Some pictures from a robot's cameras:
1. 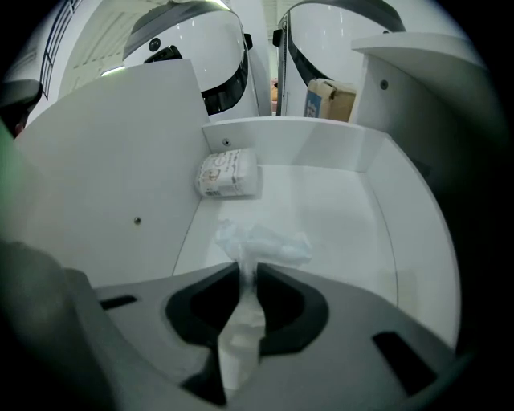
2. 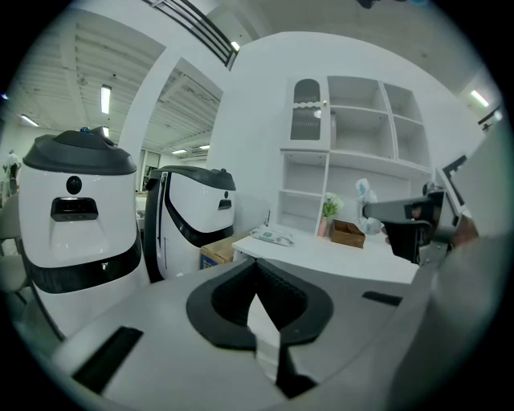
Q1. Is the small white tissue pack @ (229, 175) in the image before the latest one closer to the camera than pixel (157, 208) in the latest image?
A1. Yes

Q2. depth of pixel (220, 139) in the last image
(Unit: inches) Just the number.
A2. 50.5

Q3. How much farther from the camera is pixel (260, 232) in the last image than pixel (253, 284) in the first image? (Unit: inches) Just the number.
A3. 16.7

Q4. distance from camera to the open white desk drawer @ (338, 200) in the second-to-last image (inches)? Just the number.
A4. 5.9

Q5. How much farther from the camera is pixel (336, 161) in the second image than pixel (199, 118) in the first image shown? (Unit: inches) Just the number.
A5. 21.1

